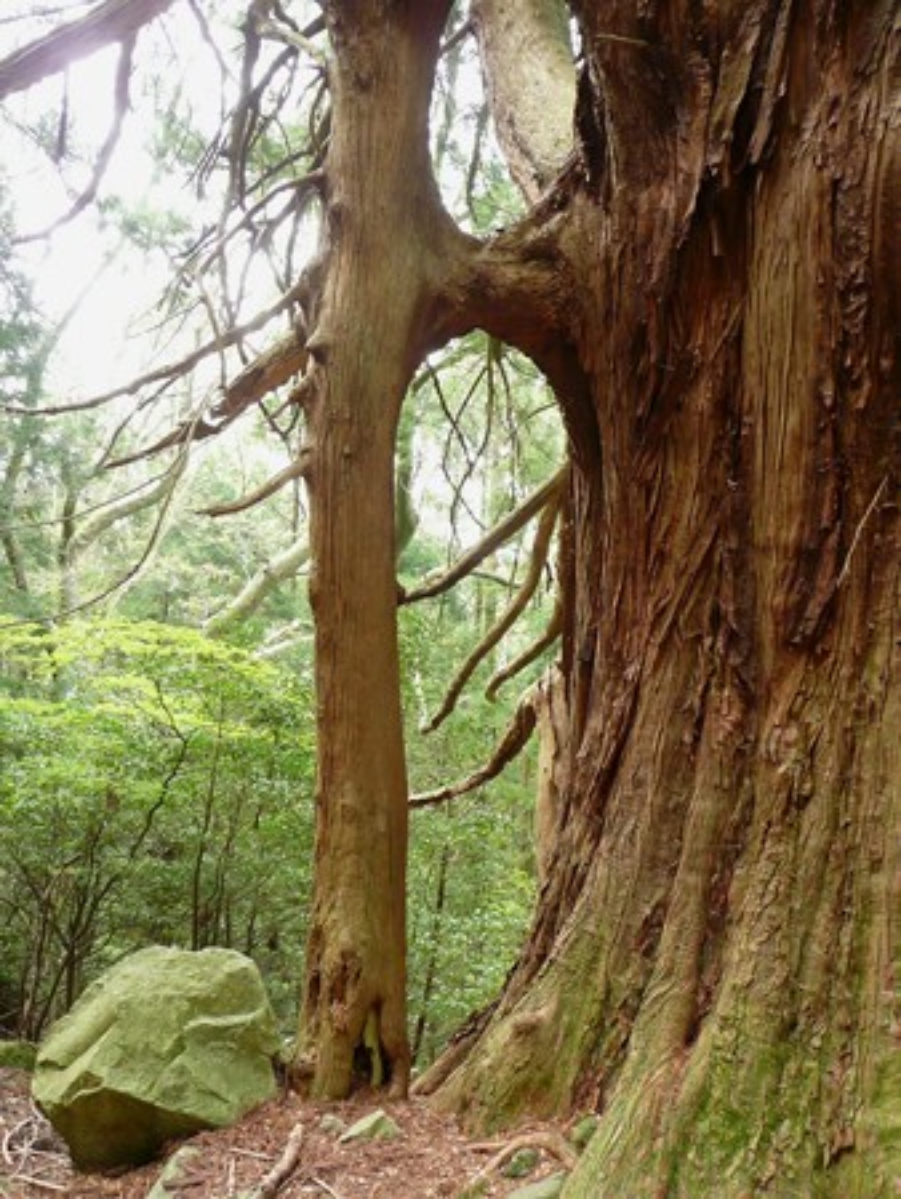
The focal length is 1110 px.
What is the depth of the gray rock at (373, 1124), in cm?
279.5
